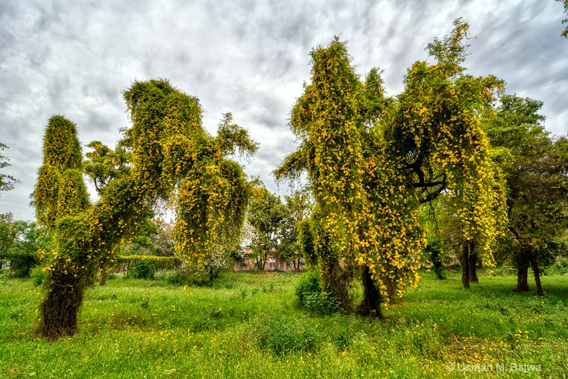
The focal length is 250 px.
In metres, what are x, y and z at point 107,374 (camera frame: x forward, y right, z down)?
(4.65, -3.30, 3.45)

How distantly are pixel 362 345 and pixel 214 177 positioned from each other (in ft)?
21.1

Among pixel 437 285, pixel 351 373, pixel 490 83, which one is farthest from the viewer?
pixel 437 285

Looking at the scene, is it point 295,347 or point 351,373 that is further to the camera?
point 295,347

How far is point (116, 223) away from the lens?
816cm

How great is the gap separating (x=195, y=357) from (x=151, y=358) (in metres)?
1.00

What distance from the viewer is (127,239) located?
8.44 meters

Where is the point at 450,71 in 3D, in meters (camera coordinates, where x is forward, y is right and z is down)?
(8.47, 5.66, -3.99)

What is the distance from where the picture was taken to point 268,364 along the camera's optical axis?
4.80m

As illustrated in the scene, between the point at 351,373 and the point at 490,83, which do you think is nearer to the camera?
the point at 351,373

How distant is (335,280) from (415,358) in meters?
5.18

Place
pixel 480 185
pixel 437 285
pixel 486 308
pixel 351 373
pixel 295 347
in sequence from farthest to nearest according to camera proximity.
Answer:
pixel 437 285 > pixel 486 308 > pixel 480 185 > pixel 295 347 > pixel 351 373

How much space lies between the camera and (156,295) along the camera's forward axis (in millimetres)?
12852

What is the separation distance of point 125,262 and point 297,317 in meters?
22.1

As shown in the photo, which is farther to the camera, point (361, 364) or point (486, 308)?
point (486, 308)

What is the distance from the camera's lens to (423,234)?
27.1 ft

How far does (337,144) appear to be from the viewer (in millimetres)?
8195

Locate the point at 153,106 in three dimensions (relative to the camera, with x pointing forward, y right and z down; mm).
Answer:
(9461, -4957, -3144)

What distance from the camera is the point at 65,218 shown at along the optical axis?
7727 millimetres

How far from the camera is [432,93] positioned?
8281 millimetres

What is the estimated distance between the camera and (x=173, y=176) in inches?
350

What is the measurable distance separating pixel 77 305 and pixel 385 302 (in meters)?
9.84

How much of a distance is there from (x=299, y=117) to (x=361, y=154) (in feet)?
11.2
